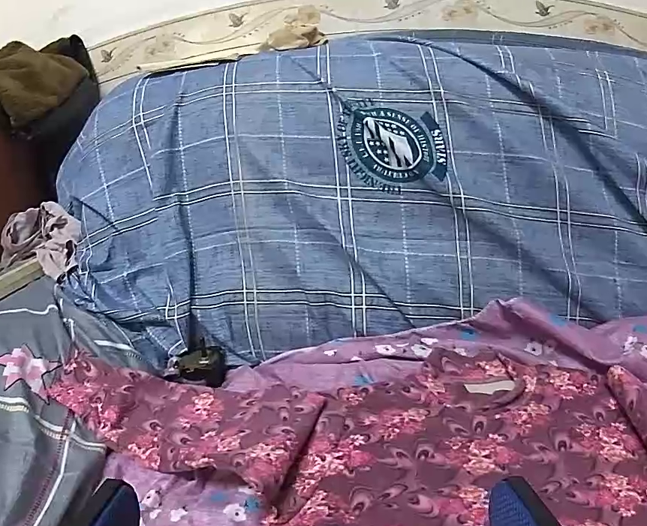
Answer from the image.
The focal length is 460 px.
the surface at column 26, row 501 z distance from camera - 37.0 centimeters
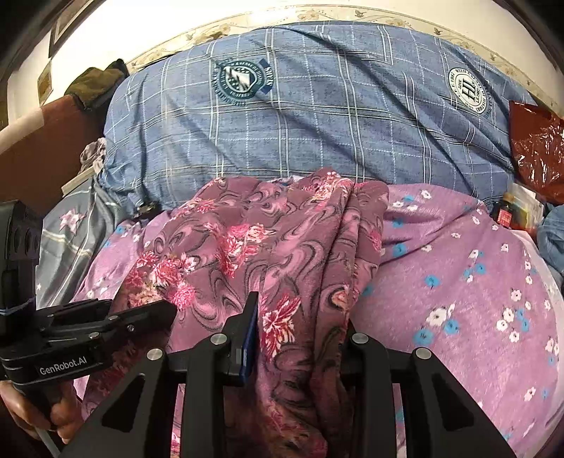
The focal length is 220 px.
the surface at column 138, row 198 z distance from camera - 48.7 centimeters
